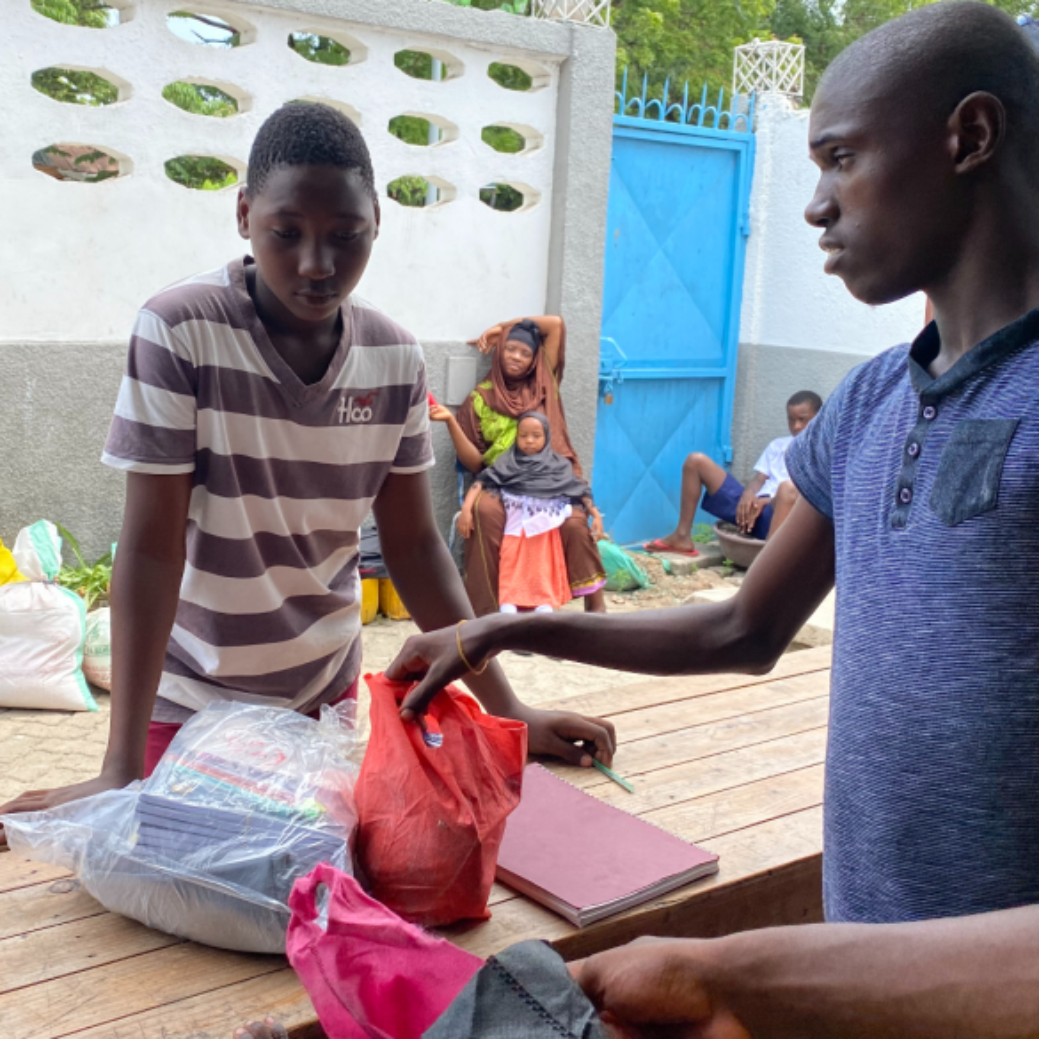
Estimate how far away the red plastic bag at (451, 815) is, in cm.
153.4
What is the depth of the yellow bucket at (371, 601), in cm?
611.3
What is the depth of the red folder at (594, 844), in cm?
175.1
